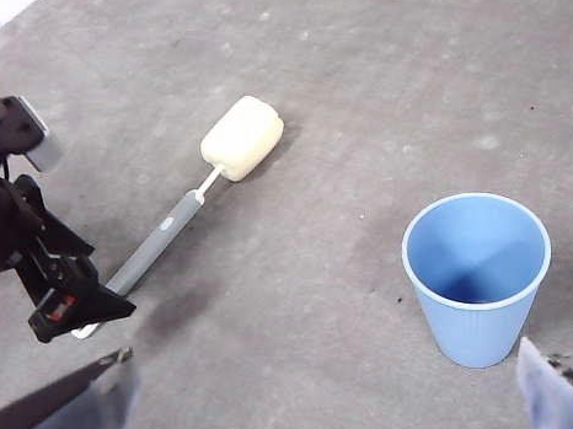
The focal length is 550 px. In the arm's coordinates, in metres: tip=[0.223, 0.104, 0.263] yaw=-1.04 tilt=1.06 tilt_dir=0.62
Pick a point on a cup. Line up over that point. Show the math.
Cup: pixel (475, 246)
Spot straight below the gripper: below the image
Gap right in the image ≈ 0.068 m
Gap up in the image ≈ 0.172 m
Image right, in the arm's axes = (cos(yaw), sin(yaw)) = (cos(-1.04), sin(-1.04)) = (0.506, -0.862)
Image up, in the arm's axes = (-sin(yaw), cos(yaw)) = (0.862, 0.506)
Move = gap right × image right + gap up × image up = 0.068 × (0.506, -0.862) + 0.172 × (0.862, 0.506) = (0.183, 0.028) m
Goal = tip + move = (0.223, 0.104) + (0.183, 0.028) = (0.406, 0.132) m
Length of the move = √(0.183² + 0.028²) = 0.185 m
Lined up before moving (within 0.02 m)? 0.185 ≥ 0.02, so no
